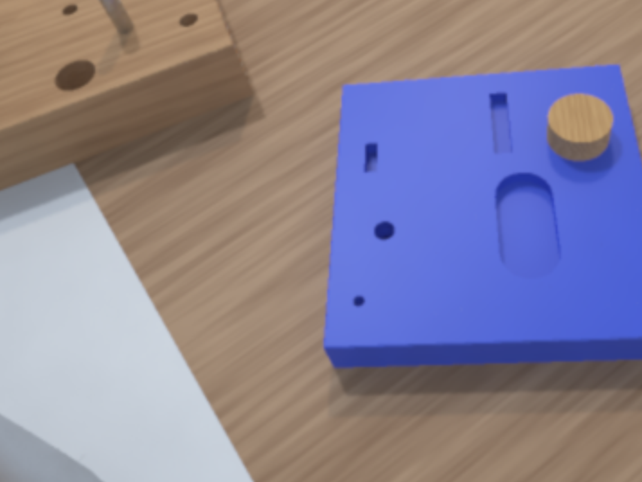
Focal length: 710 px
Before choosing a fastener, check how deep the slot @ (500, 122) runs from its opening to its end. Approx. 5 millimeters
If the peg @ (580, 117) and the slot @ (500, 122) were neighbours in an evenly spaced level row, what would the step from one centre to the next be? Approx. 31 millimeters
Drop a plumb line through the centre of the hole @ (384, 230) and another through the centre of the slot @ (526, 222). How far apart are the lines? Approx. 52 millimeters
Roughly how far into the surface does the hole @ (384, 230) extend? Approx. 11 millimeters
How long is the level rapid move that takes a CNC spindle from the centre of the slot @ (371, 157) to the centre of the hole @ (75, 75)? Approx. 140 millimeters
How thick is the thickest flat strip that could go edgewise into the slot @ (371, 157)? Approx. 5 millimeters
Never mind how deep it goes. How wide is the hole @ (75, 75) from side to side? Approx. 19 millimeters
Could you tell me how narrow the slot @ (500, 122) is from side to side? Approx. 7 millimeters
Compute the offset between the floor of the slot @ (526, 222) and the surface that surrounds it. Approx. 6 millimeters
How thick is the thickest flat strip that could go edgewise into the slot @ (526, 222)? Approx. 21 millimeters
